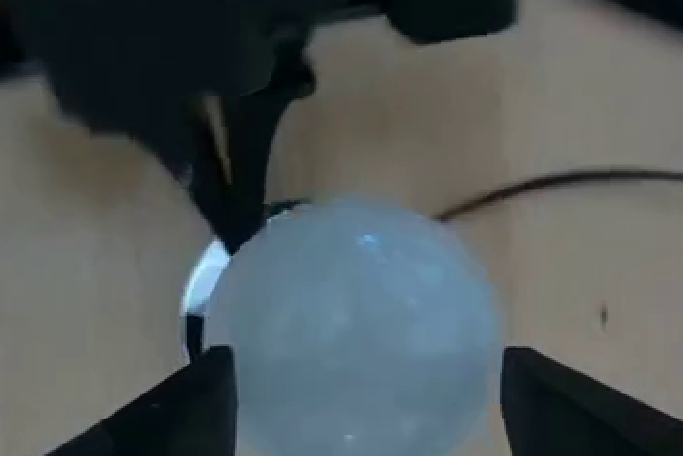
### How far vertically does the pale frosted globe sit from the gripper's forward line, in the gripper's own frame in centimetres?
0.8 cm up

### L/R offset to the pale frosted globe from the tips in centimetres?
0.2 cm left

